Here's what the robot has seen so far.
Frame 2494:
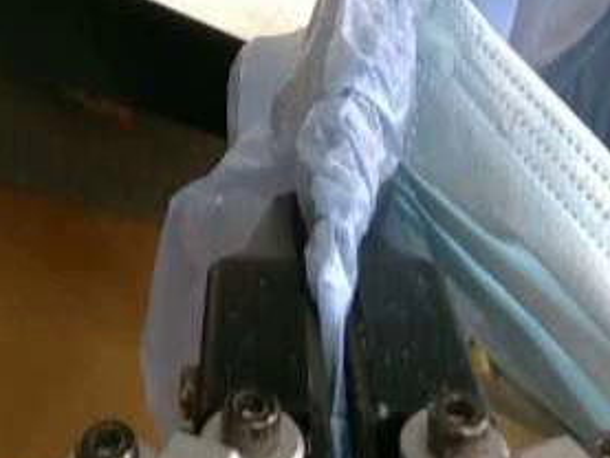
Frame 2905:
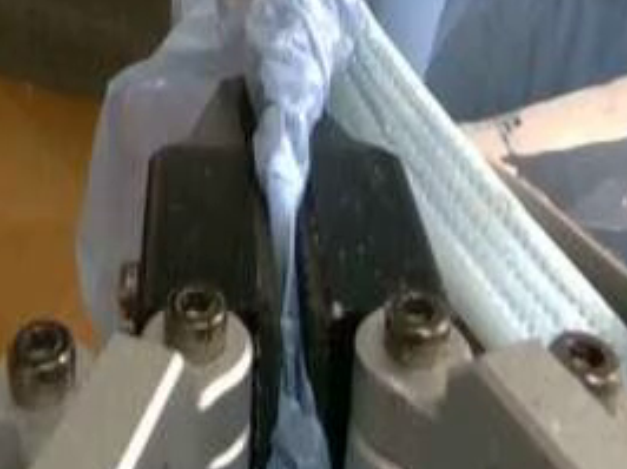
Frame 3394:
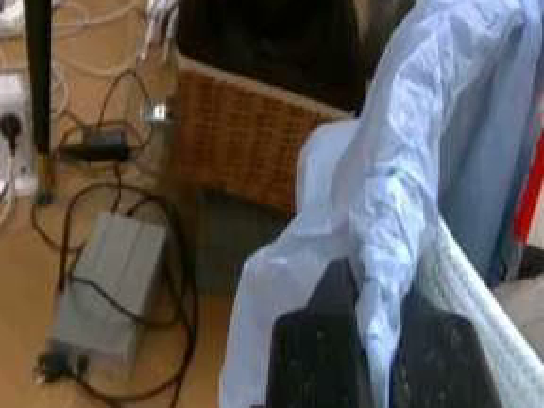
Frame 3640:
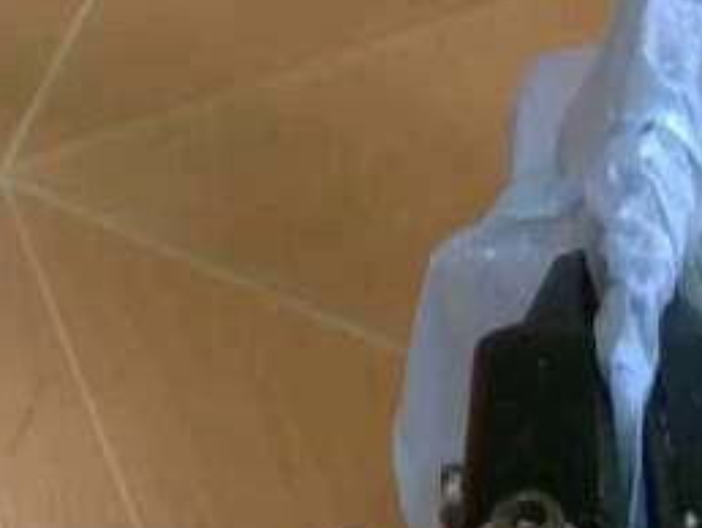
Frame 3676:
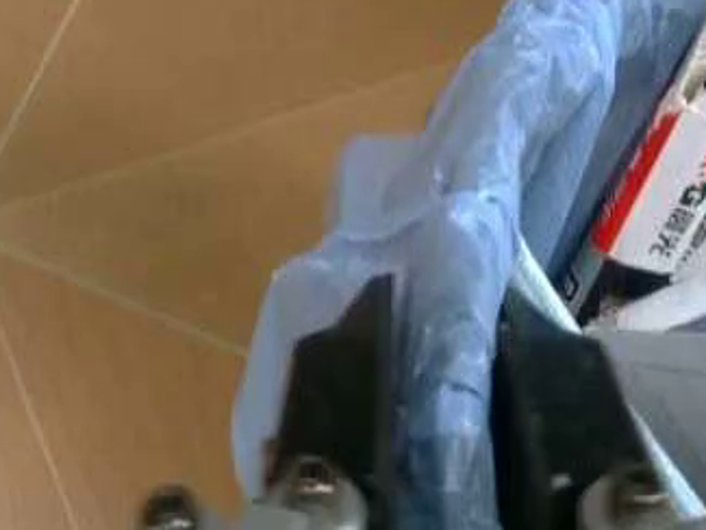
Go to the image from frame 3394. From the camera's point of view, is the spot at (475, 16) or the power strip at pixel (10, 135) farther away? Looks like the power strip at pixel (10, 135).
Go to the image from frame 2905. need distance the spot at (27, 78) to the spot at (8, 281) I'd say 27.4 centimeters.
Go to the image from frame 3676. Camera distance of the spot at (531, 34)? The spot at (531, 34) sits about 13.2 centimeters away.
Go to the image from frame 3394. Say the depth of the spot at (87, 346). Roughly 98.4 centimeters.
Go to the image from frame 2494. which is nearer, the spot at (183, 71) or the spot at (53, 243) The nearer one is the spot at (183, 71).
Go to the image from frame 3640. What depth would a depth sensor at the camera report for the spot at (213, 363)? That's 37.7 centimeters.
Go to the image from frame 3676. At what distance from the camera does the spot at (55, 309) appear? Looks like 36.4 centimeters.
